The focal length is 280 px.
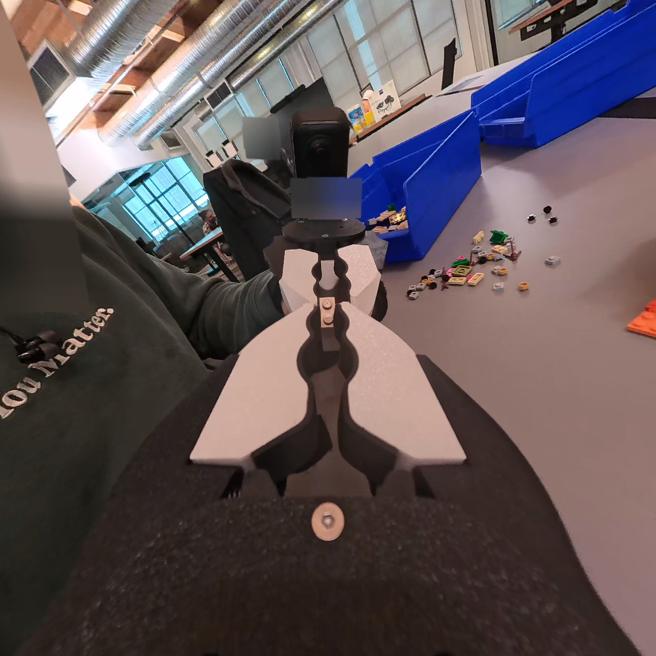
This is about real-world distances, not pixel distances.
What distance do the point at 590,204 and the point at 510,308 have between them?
0.551 feet

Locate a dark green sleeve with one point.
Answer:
(199, 305)

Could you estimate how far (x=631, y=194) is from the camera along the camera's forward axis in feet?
0.87

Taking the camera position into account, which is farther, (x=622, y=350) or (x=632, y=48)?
(x=632, y=48)

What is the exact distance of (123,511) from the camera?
0.178 feet

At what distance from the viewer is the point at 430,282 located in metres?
0.31

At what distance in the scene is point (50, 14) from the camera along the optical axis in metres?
2.81

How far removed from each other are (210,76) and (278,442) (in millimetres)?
6568

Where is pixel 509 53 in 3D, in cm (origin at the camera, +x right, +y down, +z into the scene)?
(301.3, -455.2, 455.7)

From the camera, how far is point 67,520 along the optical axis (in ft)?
0.60

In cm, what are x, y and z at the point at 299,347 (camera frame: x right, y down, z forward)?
(-1.0, 0.7, 9.8)

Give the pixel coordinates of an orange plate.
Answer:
[642, 323]

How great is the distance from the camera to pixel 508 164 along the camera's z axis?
1.533 feet

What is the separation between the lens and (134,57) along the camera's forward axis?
12.021 ft

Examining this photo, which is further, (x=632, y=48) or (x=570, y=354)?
(x=632, y=48)

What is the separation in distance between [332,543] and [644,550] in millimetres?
151

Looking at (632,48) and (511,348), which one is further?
(632,48)

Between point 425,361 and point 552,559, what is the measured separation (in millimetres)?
53

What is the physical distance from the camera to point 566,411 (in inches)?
6.26
